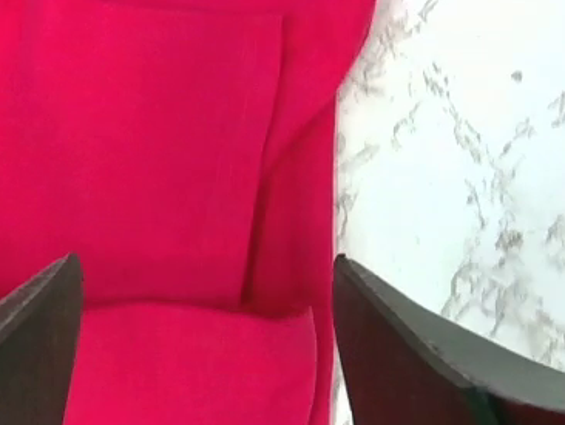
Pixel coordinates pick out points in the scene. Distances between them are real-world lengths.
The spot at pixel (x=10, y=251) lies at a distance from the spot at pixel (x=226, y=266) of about 114 mm.
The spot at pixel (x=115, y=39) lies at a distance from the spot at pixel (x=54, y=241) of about 111 mm.
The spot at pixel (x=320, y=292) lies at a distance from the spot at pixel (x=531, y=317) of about 99 mm.
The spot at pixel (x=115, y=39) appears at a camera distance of 307 mm.
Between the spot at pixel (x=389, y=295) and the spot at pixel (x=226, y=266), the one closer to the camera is the spot at pixel (x=389, y=295).
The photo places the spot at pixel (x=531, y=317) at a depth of 299 mm.
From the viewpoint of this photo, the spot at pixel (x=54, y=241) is 302 mm away.
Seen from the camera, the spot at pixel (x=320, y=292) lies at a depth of 294 mm.
